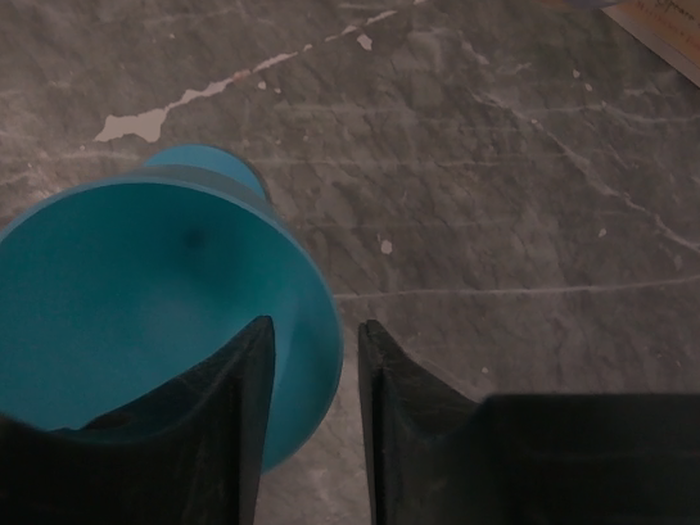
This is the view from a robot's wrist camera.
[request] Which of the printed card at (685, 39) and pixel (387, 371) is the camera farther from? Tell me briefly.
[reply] I think the printed card at (685, 39).
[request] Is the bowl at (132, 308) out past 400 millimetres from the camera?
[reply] no
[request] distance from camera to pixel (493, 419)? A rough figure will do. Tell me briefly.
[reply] Approximately 41 millimetres.
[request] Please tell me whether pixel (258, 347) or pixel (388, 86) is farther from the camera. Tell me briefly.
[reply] Pixel (388, 86), I'd say.
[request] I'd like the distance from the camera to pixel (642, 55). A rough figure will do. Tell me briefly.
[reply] Roughly 290 millimetres from the viewpoint.
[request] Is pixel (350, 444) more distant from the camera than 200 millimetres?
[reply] yes
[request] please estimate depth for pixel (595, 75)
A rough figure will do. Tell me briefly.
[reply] Looks like 289 millimetres.
